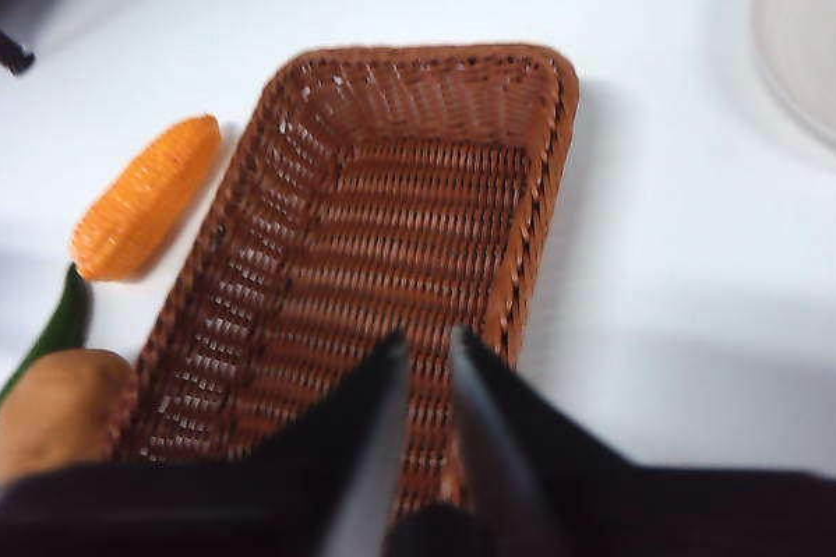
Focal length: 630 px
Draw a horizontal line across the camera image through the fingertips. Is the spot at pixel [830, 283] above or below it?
Above.
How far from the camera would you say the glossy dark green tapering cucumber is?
40.4 cm.
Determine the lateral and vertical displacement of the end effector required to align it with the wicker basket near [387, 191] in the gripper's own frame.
2.7 cm left and 4.8 cm down.
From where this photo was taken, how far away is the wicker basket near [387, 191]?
37.8 cm.
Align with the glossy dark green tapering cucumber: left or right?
Left.
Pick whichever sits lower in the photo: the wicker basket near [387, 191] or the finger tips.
The finger tips.
